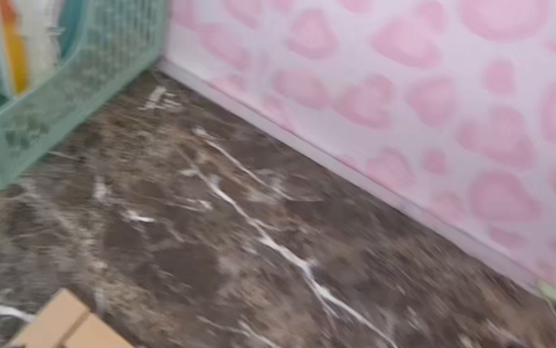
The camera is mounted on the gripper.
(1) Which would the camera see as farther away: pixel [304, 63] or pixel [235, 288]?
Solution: pixel [304, 63]
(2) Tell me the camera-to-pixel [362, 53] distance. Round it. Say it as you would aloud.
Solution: forty-nine centimetres
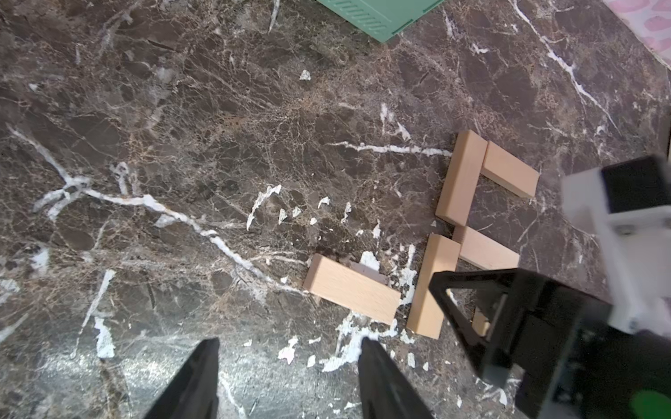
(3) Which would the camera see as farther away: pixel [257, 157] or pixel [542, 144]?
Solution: pixel [542, 144]
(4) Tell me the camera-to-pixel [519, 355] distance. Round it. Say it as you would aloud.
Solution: nineteen centimetres
